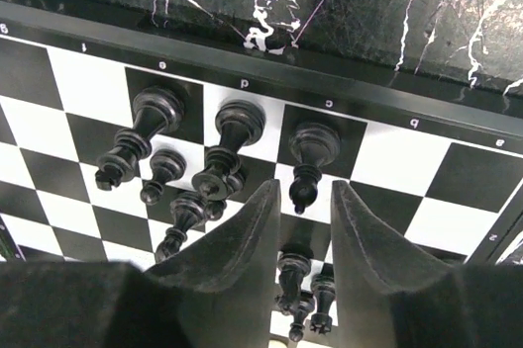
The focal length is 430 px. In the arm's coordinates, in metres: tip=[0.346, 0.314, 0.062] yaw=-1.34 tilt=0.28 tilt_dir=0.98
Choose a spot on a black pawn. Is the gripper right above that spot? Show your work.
Black pawn: pixel (316, 139)
Spot straight below the gripper: (305, 191)
Error right in the picture ≈ -0.001 m
Error up in the picture ≈ 0.006 m
Picture right, in the arm's axes = (cos(yaw), sin(yaw)) = (cos(-1.34), sin(-1.34)) = (0.229, -0.973)
Picture up, in the arm's axes = (-sin(yaw), cos(yaw)) = (0.973, 0.229)
Move = error right * picture right + error up * picture up = -0.001 * (0.229, -0.973) + 0.006 * (0.973, 0.229) = (0.006, 0.002) m
Target = tip + move = (0.346, 0.314) + (0.006, 0.002) = (0.352, 0.316) m
Length of the move = sqrt(0.006^2 + 0.002^2) = 0.006 m
Lined up (within 0.02 m)? 0.006 < 0.02, so yes
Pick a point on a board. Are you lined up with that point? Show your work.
Board: pixel (30, 85)
Spot straight below the gripper: (305, 191)
Error right in the picture ≈ -0.123 m
Error up in the picture ≈ 0.015 m
Picture right, in the arm's axes = (cos(yaw), sin(yaw)) = (cos(-1.34), sin(-1.34)) = (0.229, -0.973)
Picture up, in the arm's axes = (-sin(yaw), cos(yaw)) = (0.973, 0.229)
Move = error right * picture right + error up * picture up = -0.123 * (0.229, -0.973) + 0.015 * (0.973, 0.229) = (-0.014, 0.123) m
Target = tip + move = (0.346, 0.314) + (-0.014, 0.123) = (0.332, 0.437) m
Length of the move = sqrt((-0.014)^2 + 0.123^2) = 0.124 m
Lined up (within 0.02 m)? 0.124 >= 0.02, so no
